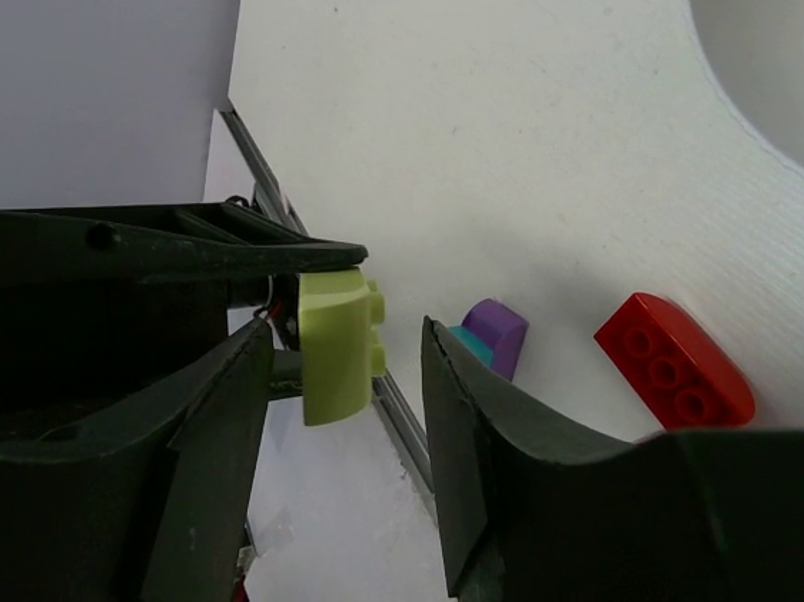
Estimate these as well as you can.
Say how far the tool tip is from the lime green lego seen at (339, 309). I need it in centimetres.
1.3 cm
